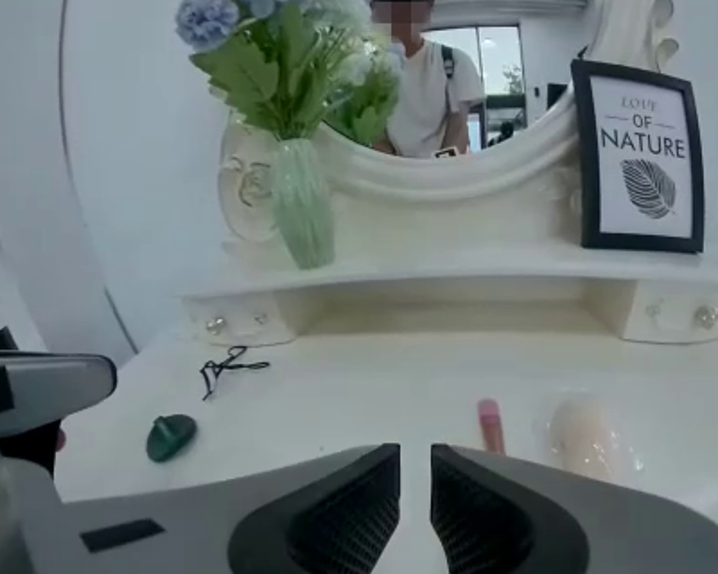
[INFO] point (641, 183) to point (295, 110) straight line (centimetres): 35.3
[INFO] range to point (392, 269) (centimetres): 25.3
[INFO] point (672, 280) distance to camera (centimetres): 15.1
[INFO] distance from point (392, 269) to point (605, 375) (centimetres): 22.3
[INFO] point (605, 375) range from camera (centimetres): 16.8
[INFO] point (485, 356) → point (245, 104) length (centimetres): 33.4
[INFO] sensor-to-point (641, 183) distance (centimetres): 17.8
